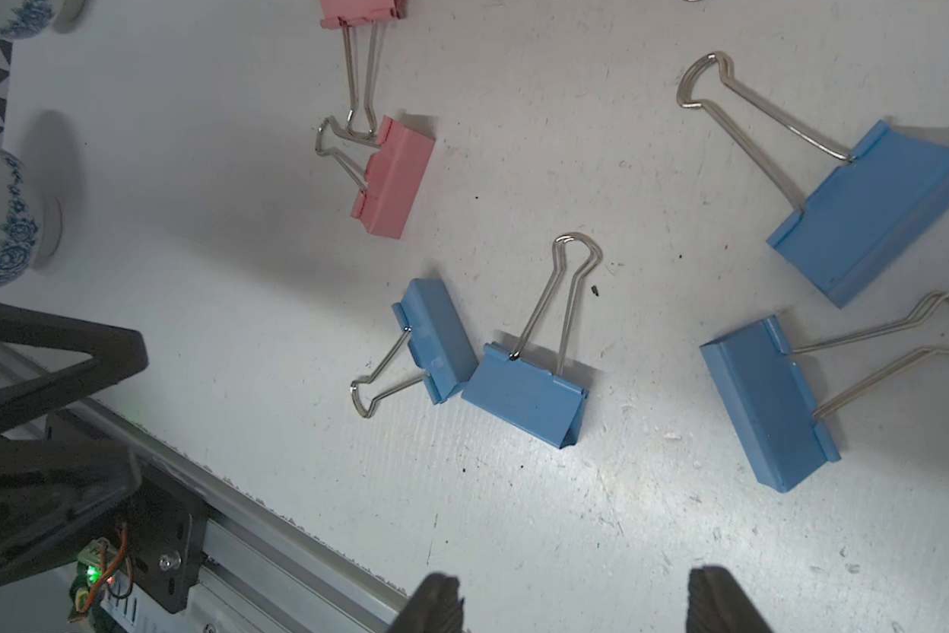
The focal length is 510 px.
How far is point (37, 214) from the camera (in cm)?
38.5
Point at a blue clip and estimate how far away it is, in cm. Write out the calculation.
Position in the image: (881, 198)
Opposite edges: (719, 52), (910, 243)
Size in pixels = √((910 - 719)² + (243 - 52)²) = 270 px
Real size ≈ 8.7 cm
Distance from the camera = focal length · real size / size in pixels = 510 · 8.7 / 270 = 16.4 cm
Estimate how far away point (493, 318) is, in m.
0.22
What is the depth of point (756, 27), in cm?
18.1
